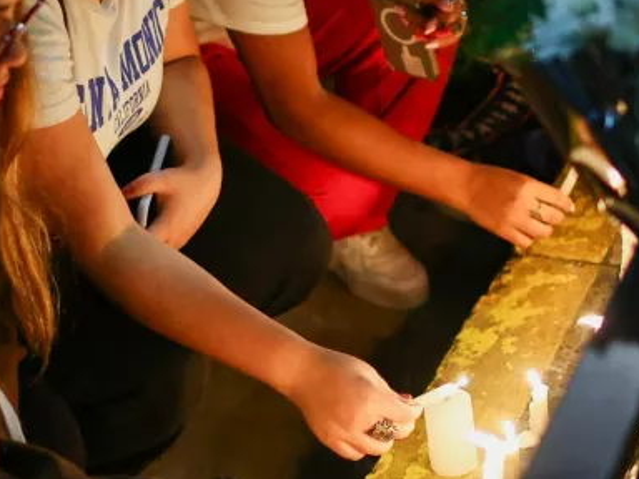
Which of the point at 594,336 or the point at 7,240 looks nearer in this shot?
the point at 594,336

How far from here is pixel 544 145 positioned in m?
3.50

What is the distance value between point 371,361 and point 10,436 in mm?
1209

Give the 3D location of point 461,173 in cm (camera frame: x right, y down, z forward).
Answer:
(27, -13, 288)

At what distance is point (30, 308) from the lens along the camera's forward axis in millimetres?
2285

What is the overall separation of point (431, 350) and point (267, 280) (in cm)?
58

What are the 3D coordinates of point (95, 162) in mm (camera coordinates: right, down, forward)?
(-357, -123, 2357)

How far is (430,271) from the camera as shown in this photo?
3.47 m

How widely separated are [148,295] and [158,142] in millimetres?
432

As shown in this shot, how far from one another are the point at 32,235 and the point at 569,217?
4.15ft

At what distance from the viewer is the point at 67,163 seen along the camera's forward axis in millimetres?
2335

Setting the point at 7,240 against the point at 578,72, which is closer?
the point at 578,72

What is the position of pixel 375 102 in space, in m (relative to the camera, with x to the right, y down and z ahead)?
(0.12, -0.30, 3.20)

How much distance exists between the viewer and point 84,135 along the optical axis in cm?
234

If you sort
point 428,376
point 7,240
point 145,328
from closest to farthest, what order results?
1. point 7,240
2. point 145,328
3. point 428,376

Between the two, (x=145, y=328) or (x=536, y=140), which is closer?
(x=145, y=328)

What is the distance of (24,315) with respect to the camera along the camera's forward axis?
2.29 m

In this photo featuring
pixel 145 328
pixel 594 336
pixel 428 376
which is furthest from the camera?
pixel 428 376

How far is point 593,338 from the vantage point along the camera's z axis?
144 cm

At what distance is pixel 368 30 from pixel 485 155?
1.78 feet

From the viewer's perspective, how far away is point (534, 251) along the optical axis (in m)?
3.03

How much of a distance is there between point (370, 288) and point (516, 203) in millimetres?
641

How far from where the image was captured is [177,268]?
7.85 ft
